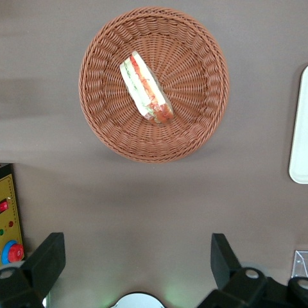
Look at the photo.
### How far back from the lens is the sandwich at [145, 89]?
437 millimeters.

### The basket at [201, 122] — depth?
518 millimeters.

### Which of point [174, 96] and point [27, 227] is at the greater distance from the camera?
Point [27, 227].

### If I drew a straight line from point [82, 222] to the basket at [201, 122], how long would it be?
384 millimeters.

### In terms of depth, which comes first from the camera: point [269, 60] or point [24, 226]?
Point [269, 60].

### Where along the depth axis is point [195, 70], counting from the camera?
510 millimeters.

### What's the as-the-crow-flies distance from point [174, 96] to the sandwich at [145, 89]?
104 millimeters.

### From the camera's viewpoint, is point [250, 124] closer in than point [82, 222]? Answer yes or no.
Yes.

